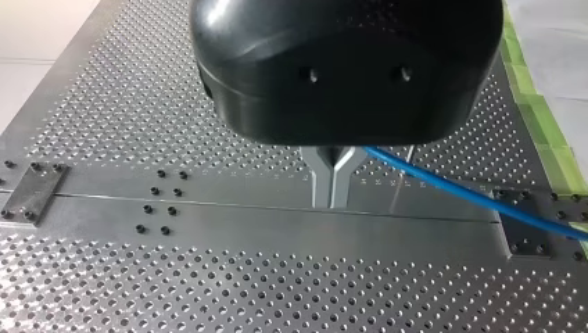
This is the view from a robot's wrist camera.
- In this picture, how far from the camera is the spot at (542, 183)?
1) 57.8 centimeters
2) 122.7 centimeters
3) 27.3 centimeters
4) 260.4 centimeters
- 1
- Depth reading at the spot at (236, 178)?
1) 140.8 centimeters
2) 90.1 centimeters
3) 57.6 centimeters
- 3
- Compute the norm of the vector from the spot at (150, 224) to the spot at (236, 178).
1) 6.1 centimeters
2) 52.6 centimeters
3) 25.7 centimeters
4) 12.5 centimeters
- 4
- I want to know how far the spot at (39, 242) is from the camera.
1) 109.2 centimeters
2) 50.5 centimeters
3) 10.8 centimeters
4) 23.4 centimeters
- 2
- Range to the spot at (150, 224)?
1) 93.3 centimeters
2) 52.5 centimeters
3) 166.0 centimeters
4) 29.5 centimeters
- 2
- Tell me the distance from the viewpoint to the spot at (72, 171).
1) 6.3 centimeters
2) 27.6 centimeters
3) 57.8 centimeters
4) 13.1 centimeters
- 3
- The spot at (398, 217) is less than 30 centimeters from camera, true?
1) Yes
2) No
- 2
